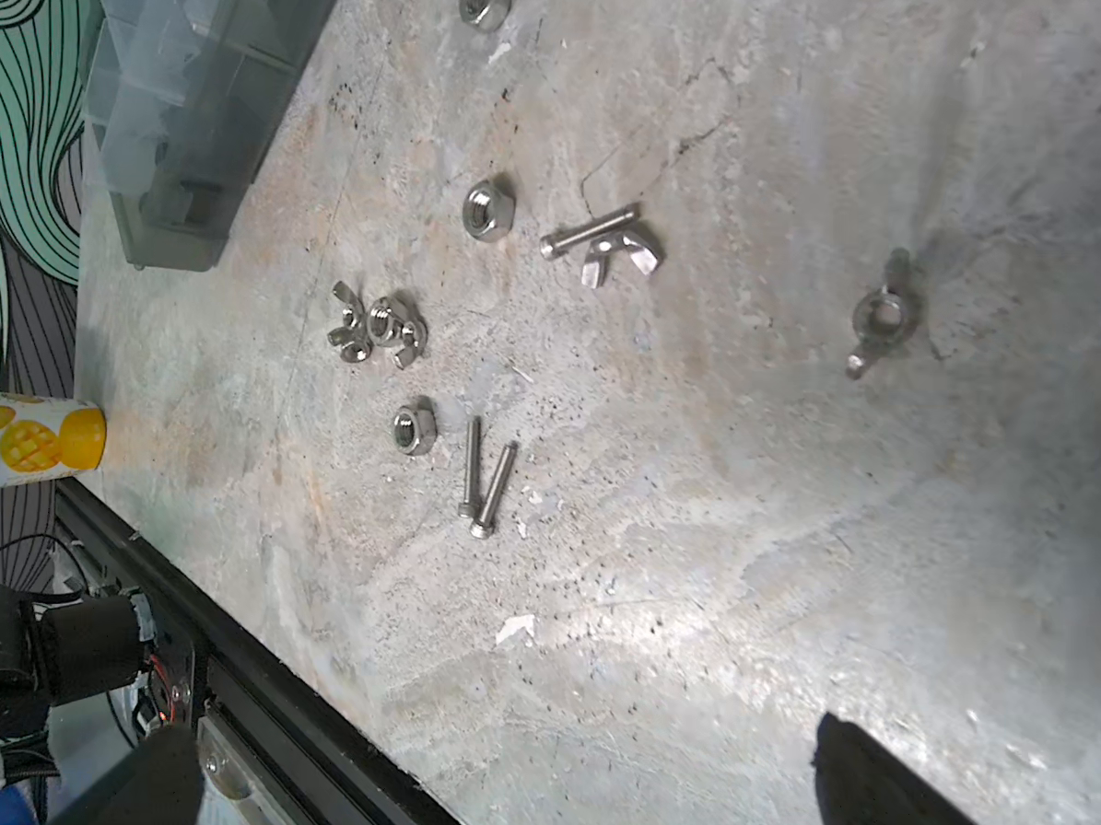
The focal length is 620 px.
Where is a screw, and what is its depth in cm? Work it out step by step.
Pixel: (497, 487)
Endpoints: (479, 538), (508, 443)
Size in pixels = sqrt((508 - 479)^2 + (538 - 443)^2) = 99 px
Actual size ≈ 3.6 cm
Depth = focal length * actual size / size in pixels = 620 * 3.6 / 99 = 22.5 cm
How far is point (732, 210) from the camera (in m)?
0.176
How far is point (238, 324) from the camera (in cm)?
39.2
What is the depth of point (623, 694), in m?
0.200
